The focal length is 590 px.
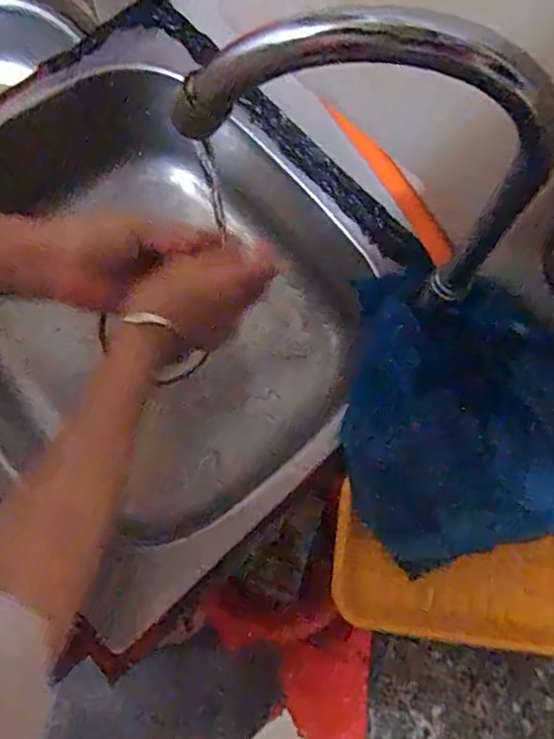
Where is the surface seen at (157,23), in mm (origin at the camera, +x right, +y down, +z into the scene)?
(-113, -328, 538)

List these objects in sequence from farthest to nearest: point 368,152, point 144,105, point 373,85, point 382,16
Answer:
1. point 144,105
2. point 368,152
3. point 373,85
4. point 382,16

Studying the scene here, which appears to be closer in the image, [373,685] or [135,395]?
[373,685]

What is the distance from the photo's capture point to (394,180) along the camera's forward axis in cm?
41.4

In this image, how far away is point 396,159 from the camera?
15.29 inches

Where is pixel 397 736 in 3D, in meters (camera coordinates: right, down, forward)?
(0.085, 0.255, 0.429)

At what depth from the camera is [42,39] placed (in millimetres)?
772

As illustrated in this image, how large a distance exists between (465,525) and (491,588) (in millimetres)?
47

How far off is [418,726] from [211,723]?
808 mm

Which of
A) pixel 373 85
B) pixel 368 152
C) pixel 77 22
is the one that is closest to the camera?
pixel 373 85

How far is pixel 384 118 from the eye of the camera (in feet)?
1.180

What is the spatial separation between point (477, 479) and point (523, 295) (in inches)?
5.32

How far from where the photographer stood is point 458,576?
0.426m

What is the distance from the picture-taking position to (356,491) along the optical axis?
446 millimetres

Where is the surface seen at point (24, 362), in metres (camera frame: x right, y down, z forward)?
(-0.243, -0.009, 0.567)

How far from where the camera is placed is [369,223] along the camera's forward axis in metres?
0.495

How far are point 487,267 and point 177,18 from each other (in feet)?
1.251

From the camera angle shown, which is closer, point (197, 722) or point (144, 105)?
point (144, 105)

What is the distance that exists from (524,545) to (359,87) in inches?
12.96

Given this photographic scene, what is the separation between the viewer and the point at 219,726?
1.100 m

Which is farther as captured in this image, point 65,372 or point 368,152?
point 65,372

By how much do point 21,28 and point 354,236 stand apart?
1.963 feet

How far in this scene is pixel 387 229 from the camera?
1.605ft
